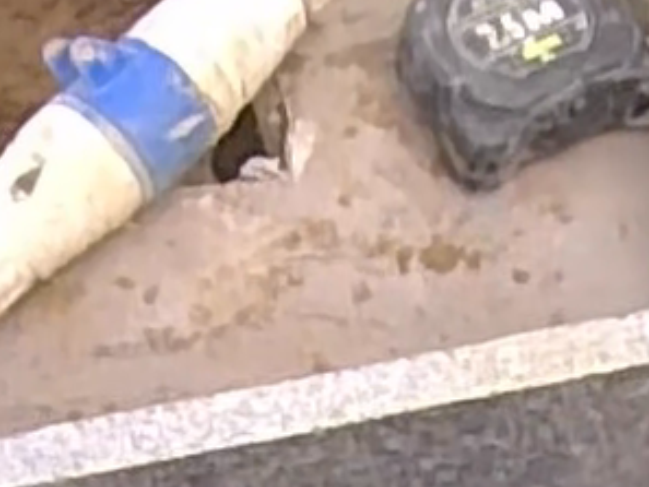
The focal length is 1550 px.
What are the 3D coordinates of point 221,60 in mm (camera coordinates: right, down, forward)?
(-37, -66, 562)

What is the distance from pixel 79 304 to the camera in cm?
55.4

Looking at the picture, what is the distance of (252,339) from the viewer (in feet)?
1.799

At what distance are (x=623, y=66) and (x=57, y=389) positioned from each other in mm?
232

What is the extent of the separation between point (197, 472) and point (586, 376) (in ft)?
0.349

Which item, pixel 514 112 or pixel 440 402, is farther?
pixel 514 112

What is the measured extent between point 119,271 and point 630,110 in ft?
0.641

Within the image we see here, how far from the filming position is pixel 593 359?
0.414 m

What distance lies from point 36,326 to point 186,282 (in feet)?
0.186

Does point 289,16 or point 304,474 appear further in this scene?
point 289,16

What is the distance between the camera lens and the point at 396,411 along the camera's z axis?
16.10 inches

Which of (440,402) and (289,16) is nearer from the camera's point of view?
(440,402)

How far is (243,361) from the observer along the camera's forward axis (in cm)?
54.4

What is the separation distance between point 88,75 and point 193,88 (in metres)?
0.038

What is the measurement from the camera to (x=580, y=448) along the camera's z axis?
445mm

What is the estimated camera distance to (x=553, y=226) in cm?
56.8

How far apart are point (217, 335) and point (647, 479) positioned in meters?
0.161

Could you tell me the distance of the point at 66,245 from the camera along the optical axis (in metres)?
0.538

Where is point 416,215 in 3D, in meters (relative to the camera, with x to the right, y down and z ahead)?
(0.033, -0.010, 0.571)

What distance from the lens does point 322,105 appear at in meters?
0.610

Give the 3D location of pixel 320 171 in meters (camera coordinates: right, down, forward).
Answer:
(-0.002, -0.027, 0.585)
